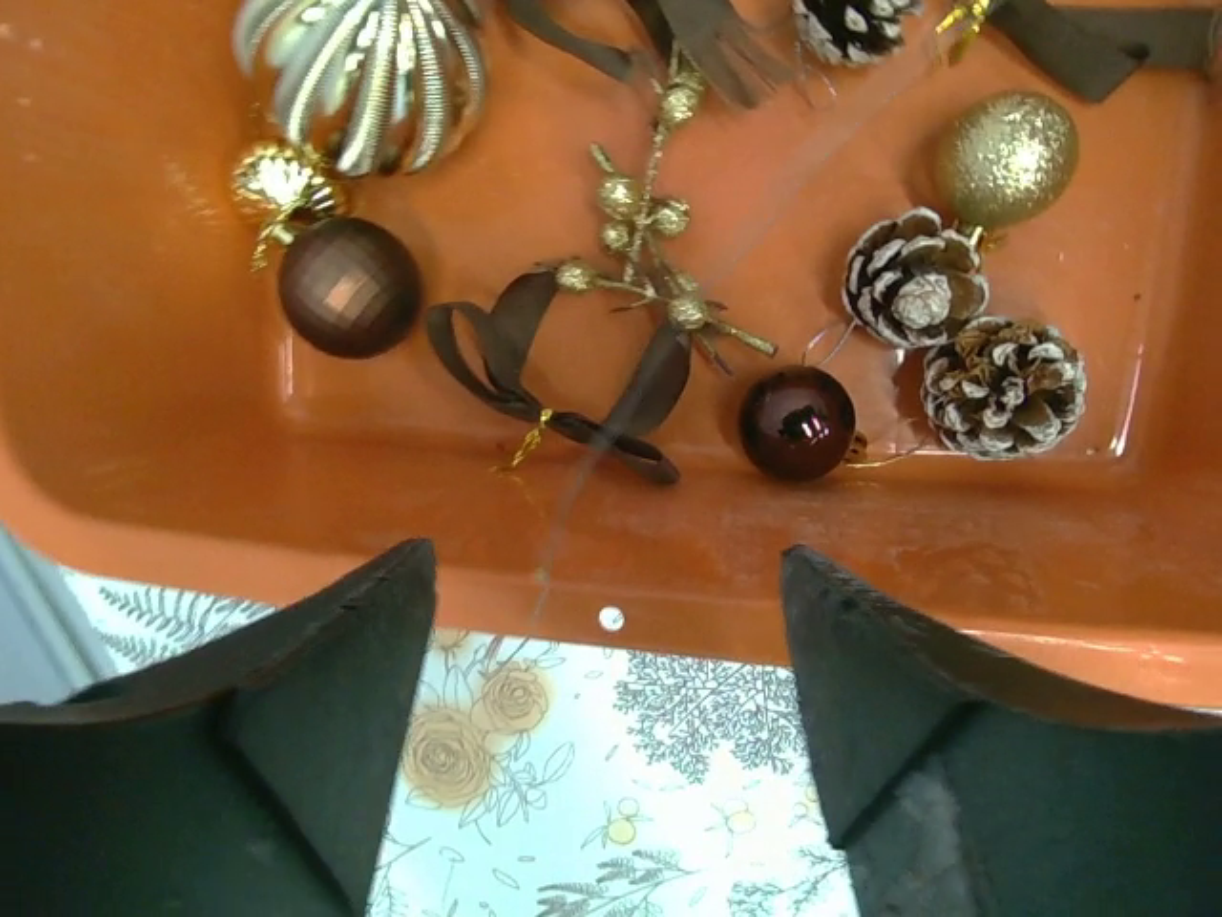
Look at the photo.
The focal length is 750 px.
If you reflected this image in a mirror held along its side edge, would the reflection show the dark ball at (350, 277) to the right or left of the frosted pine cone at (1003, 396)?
Right.
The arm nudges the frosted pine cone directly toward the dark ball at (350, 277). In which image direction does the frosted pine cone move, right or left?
Left.
